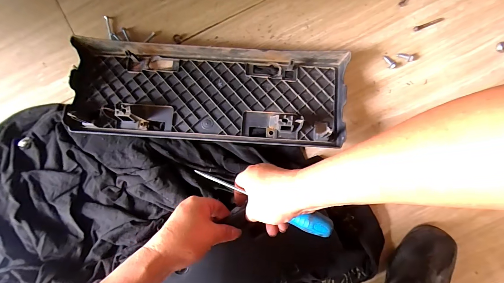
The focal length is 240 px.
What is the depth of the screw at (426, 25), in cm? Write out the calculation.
Edges: (413, 30), (444, 19)
Physical span ≈ 6.2 cm
Span in the image = √((444 − 413)² + (30 − 19)²) = 33 px
Distance from the camera = focal length × physical span ÷ span in the image = 240 × 6.2 ÷ 33 = 45.1 cm
